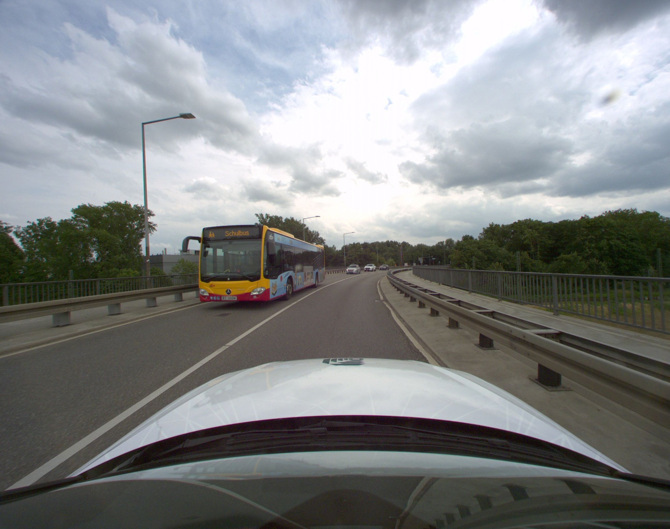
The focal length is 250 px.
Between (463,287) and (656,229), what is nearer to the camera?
(463,287)

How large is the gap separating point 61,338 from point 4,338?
0.85 m

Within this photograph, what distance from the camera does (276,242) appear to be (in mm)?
9387

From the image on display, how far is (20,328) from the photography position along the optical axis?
223 inches

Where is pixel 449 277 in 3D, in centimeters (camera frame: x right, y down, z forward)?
(588, 76, 1337)

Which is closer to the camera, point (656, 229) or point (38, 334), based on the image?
point (38, 334)

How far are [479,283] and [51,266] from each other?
106 meters

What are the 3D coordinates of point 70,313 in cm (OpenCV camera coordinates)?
(-666, 123, 619)

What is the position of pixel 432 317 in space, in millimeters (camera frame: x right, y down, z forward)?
(2416, 1394, 6524)

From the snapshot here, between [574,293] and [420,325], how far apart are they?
10.9 feet

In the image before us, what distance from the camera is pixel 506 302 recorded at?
26.3ft

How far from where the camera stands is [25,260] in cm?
7652

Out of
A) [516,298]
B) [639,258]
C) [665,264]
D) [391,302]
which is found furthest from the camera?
[665,264]

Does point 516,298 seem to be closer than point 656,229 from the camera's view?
Yes

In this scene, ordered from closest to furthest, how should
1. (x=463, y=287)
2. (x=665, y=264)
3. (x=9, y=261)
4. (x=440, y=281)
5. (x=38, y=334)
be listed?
(x=38, y=334)
(x=463, y=287)
(x=440, y=281)
(x=665, y=264)
(x=9, y=261)

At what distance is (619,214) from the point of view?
78.3 metres

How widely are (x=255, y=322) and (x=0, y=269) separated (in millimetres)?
122738

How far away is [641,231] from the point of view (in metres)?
72.7

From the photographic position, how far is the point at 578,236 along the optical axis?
75.7 meters

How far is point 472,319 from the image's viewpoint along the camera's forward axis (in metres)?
4.03

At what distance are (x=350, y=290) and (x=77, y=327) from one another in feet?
37.9

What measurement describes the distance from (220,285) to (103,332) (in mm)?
3810

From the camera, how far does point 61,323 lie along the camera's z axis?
6.04 metres
